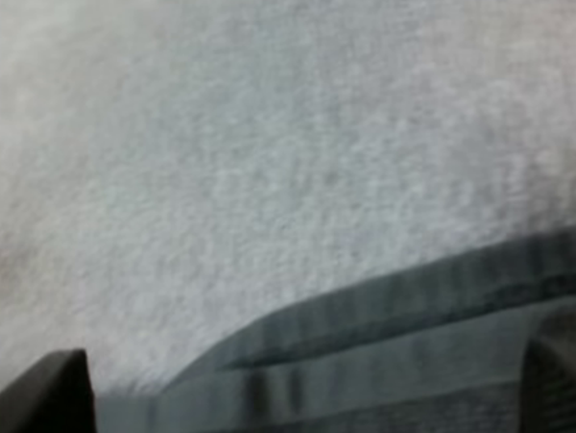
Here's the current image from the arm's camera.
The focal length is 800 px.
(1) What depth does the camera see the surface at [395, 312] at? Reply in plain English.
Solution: Roughly 22.7 centimeters.
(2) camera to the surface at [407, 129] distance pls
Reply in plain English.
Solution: Its depth is about 22.9 centimeters.
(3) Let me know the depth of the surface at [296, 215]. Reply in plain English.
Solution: Looks like 25.7 centimeters.
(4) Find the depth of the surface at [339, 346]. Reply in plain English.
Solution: Roughly 24.0 centimeters.
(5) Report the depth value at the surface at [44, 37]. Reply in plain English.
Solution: The camera is 36.7 centimeters from the surface at [44, 37].
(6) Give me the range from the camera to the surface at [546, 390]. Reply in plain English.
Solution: Depth: 10.2 centimeters.
